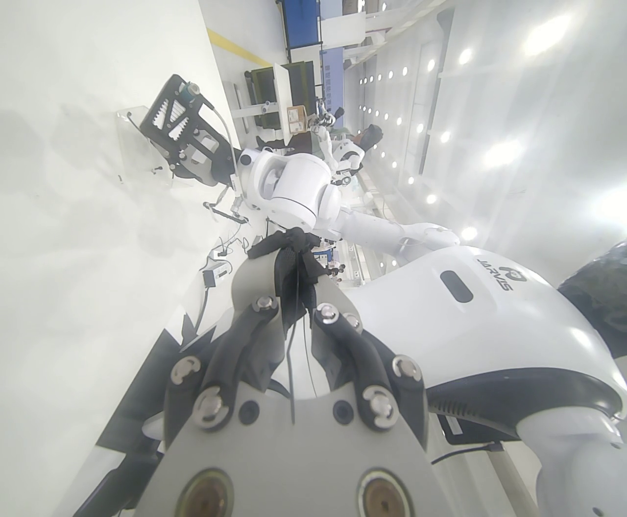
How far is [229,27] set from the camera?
231.3cm

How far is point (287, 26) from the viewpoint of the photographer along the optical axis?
454.3 cm

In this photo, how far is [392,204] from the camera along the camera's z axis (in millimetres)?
5532

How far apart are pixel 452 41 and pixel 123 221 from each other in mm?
6082

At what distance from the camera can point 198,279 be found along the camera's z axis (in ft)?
5.055

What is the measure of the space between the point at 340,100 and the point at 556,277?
18.482 ft

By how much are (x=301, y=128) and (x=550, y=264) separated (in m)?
3.941

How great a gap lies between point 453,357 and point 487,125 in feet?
16.337

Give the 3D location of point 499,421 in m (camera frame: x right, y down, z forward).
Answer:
(0.279, 0.233, 0.308)

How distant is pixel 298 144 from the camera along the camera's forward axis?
104.09 inches

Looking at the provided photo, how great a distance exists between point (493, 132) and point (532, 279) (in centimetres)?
474.0

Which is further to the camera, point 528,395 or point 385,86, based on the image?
point 385,86

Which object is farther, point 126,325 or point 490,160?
point 490,160

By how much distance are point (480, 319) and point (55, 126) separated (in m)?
0.565

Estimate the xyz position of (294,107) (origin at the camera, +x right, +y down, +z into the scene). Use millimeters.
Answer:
(-72, -1448, 2126)

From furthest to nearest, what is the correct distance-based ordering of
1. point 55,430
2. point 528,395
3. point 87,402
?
point 528,395
point 87,402
point 55,430

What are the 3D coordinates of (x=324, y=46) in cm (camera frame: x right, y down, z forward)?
(53.1, -486.7, 505.4)

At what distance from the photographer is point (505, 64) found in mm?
3290

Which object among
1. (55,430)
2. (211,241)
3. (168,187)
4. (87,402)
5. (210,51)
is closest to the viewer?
(55,430)

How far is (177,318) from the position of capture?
0.826 metres

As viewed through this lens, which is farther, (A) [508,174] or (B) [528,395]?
(A) [508,174]

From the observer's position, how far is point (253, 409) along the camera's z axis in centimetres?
6.1

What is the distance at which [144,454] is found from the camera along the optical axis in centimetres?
65.9
